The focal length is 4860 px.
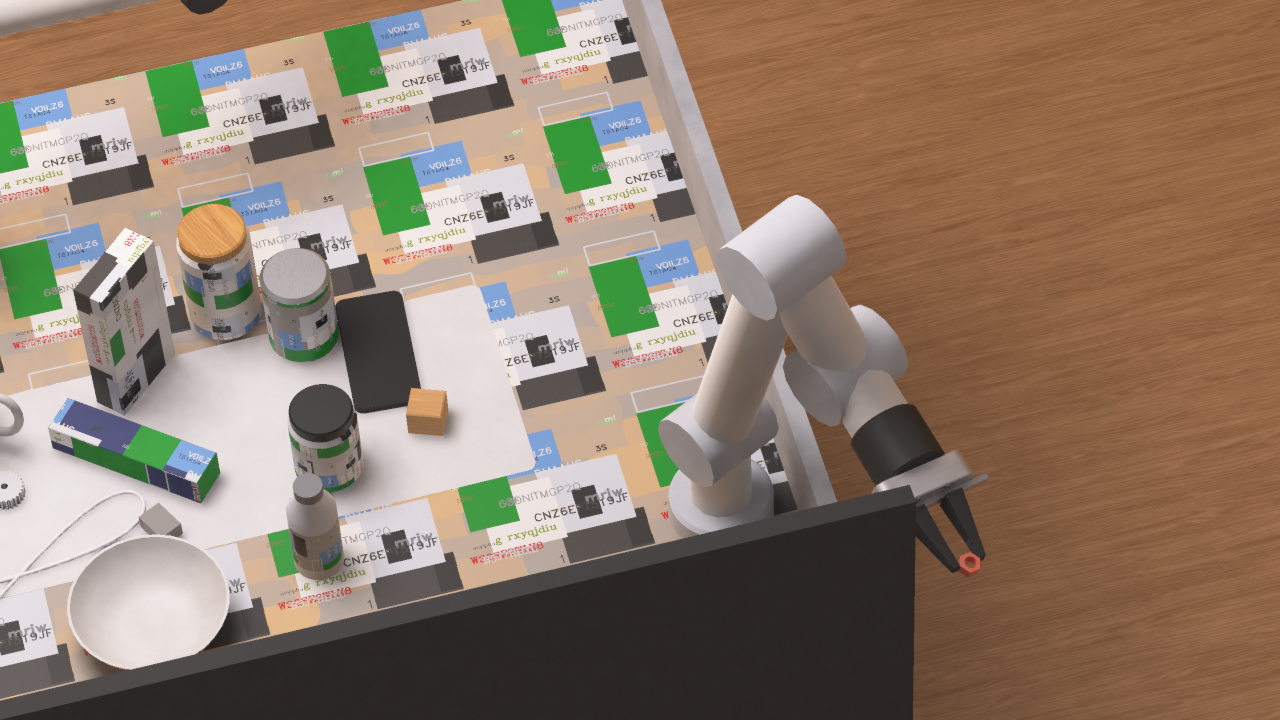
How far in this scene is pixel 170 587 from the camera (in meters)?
4.972

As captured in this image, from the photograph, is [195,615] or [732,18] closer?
[195,615]

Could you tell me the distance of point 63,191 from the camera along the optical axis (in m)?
5.298

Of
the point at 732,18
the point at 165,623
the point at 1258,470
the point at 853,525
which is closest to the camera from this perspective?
the point at 853,525

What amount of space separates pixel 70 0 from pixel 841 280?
139.8 centimetres

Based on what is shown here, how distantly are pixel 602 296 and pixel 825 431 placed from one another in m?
0.800

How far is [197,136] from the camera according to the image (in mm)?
5337

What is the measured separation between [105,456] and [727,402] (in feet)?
2.311

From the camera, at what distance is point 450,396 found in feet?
16.771

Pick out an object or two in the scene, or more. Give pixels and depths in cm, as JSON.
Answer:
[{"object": "jar", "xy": [325, 436], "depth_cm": 496.3}, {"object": "phone", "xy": [377, 351], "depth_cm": 514.1}]

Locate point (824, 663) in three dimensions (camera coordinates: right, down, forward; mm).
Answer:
(175, 287, 4601)

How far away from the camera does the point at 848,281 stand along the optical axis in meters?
6.059

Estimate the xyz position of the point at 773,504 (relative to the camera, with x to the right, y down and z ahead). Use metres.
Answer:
(0.137, 0.148, 4.986)

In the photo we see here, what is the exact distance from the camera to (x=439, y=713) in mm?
4497

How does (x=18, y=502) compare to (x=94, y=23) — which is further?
(x=94, y=23)

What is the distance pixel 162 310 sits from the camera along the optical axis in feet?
16.693

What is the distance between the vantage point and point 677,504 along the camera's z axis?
4.976 m

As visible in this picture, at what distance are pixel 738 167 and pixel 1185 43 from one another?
0.609 metres
